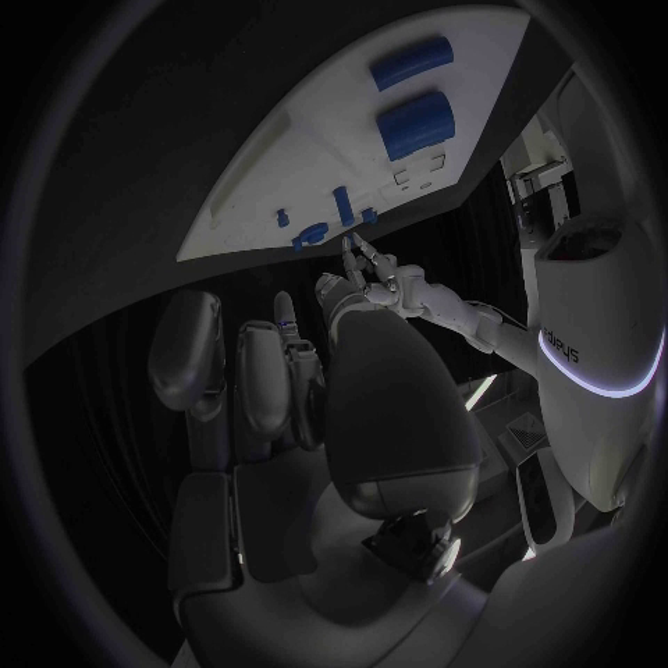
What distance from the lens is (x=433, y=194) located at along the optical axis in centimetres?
36.7

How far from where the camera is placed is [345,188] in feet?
0.650

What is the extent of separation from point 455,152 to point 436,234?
4.277ft

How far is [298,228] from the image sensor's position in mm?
303

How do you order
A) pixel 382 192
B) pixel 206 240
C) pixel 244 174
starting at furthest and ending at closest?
pixel 382 192, pixel 206 240, pixel 244 174

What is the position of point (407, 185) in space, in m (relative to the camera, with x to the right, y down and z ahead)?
(0.130, -0.198, 0.262)

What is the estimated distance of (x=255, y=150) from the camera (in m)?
0.103

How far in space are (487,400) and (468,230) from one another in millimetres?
1957

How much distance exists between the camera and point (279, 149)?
10.2cm

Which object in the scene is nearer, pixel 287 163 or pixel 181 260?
pixel 287 163

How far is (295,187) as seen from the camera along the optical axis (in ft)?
0.525

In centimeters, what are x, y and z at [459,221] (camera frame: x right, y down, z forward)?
(98.8, -67.5, 112.1)

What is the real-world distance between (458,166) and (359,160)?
215 mm

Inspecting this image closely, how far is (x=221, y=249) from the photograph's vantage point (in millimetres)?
245

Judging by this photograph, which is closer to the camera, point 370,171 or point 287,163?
point 287,163

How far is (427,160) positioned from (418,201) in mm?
270

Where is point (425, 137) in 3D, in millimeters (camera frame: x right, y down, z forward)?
(74, -121, 103)

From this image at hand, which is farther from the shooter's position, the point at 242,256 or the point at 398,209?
the point at 398,209

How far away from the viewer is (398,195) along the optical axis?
12.12 inches

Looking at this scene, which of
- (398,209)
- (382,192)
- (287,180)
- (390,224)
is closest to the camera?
(287,180)

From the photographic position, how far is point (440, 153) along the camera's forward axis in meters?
0.153

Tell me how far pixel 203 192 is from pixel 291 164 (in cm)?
8.5

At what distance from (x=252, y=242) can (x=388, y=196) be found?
0.252m
